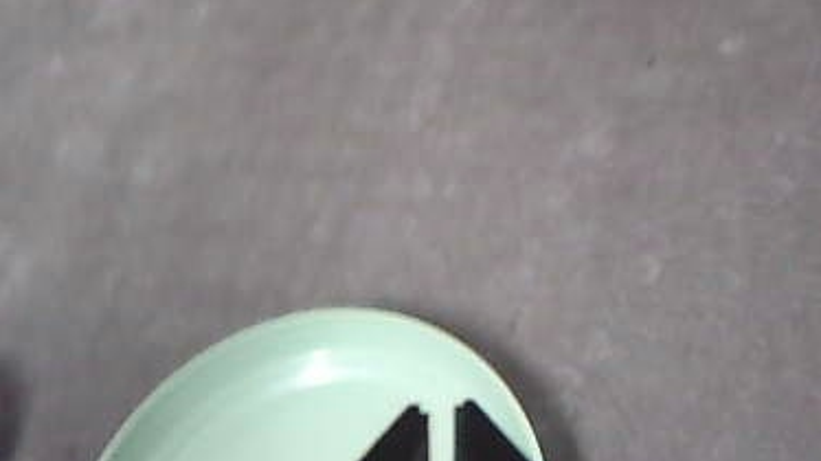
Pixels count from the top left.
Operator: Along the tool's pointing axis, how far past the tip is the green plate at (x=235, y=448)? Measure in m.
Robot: Around 0.259 m
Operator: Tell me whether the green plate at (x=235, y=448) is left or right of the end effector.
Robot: Left
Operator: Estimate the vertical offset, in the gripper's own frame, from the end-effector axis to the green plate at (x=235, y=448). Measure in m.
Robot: Down 0.186 m
